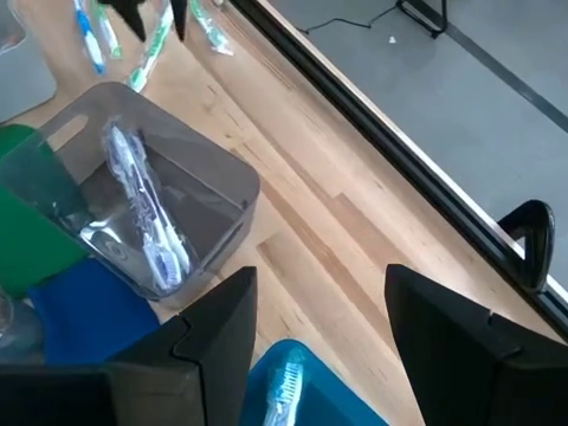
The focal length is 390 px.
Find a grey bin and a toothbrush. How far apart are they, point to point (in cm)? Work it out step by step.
Grey bin: at (53, 172), depth ~ 37.1 cm
Toothbrush: at (285, 391), depth ~ 28.5 cm
Difference in the image plane ~ 28.4 cm
Depth difference = 37.1 - 28.5 = 8.6 cm
Straight-line distance = sqrt(difference in the image plane**2 + depth difference**2) = sqrt(28.4**2 + 8.6**2) = 29.7 cm
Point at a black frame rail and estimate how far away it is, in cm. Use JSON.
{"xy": [563, 318], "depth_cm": 36.5}
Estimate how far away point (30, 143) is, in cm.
33.6
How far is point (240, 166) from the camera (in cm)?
33.6
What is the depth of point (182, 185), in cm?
41.3
